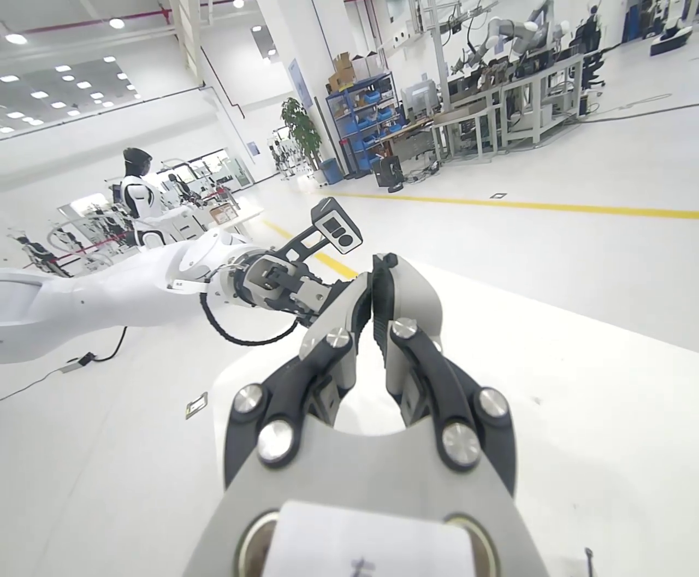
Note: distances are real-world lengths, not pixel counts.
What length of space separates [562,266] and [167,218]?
3089 mm

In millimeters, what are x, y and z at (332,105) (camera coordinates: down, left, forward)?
(-2901, 674, 4289)

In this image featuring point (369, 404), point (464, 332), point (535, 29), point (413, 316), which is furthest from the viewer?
point (535, 29)

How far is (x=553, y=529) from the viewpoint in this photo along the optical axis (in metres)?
0.235

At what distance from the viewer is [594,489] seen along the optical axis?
247 mm

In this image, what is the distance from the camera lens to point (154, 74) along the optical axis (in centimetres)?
525.6

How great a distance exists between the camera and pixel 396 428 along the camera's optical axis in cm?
35.4

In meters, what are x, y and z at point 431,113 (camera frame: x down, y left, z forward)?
(-2.390, -0.935, 3.706)

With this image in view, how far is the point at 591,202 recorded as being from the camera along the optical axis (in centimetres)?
178.9

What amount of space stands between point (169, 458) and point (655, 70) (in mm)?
7340

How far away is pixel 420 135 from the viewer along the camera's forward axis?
394.3 centimetres

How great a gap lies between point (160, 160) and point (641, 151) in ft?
26.257

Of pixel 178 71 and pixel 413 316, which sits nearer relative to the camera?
pixel 413 316

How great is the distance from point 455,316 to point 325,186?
17.085 feet

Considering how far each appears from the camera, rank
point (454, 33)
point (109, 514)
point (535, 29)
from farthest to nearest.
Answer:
1. point (454, 33)
2. point (535, 29)
3. point (109, 514)

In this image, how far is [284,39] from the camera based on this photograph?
3.962 meters

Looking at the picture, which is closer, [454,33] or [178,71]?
[454,33]

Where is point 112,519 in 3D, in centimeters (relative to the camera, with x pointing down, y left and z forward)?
(114.4, 118.3, 109.8)

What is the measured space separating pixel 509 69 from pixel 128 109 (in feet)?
23.464

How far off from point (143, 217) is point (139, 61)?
222.95 inches

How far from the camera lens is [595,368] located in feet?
1.100

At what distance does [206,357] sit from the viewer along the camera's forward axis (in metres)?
1.847

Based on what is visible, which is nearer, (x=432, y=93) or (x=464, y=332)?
(x=464, y=332)
